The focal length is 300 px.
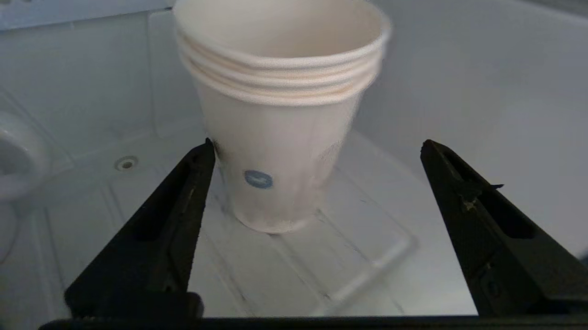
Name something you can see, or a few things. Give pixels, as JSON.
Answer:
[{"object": "mini fridge", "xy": [483, 91]}, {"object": "cup", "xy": [276, 128]}]

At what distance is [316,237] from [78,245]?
120 millimetres

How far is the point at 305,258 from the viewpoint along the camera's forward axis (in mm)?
152

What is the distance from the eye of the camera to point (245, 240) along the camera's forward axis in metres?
0.155

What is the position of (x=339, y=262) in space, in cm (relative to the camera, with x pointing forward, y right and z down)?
(15.2, 2.2, 5.0)

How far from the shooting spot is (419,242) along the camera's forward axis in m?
0.165

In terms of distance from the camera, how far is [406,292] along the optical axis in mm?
145

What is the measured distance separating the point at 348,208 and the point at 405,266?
0.043 meters

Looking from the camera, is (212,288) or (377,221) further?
(377,221)

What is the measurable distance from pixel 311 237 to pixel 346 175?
0.052m

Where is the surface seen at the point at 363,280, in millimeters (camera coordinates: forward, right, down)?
(147, 34, 57)

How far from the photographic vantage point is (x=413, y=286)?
0.484 ft

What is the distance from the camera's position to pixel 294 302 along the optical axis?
0.449 ft

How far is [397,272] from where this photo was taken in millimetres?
152

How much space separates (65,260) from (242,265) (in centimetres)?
8.6

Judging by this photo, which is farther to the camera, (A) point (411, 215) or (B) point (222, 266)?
(A) point (411, 215)

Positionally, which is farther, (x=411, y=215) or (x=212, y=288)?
(x=411, y=215)

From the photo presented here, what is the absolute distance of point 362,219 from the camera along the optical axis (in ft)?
0.558
